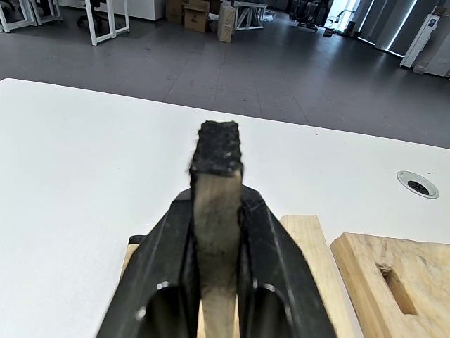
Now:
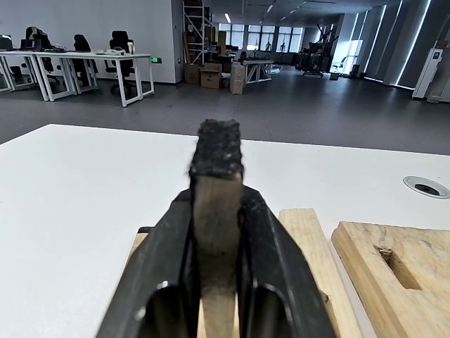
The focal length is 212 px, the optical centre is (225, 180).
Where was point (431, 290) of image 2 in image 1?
[426, 315]
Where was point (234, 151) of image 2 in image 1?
on the gripper
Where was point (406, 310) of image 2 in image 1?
[403, 336]
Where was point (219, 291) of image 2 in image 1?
on the gripper
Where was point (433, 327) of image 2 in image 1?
out of view
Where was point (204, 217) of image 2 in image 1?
on the gripper
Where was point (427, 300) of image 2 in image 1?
[420, 324]
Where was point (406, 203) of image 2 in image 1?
[398, 203]
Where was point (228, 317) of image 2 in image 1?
on the gripper
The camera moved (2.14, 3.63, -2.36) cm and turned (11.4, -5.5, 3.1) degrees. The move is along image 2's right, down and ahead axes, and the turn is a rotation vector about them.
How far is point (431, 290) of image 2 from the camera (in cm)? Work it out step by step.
Same point in image 1: (426, 315)
Lens distortion: small
With the camera's turn undone = (426, 315) rotated by (-11.4, 5.5, -3.1) degrees = (522, 391)
Disparity in y = 391 - 290 = 101 px
Pixels from centre = 391 - 180 = 211 px
Depth = (focal length * move down - pixels from centre * move ahead) / disparity = (212 * 3.63 - 211 * (-2.36)) / 101 = (769.56 - (-497.96)) / 101 = 1267.52 / 101 = 12.5 cm
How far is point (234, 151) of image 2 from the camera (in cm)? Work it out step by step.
Same point in image 1: it moves with the camera, so can't triangulate
Depth ≈ 6.1 cm
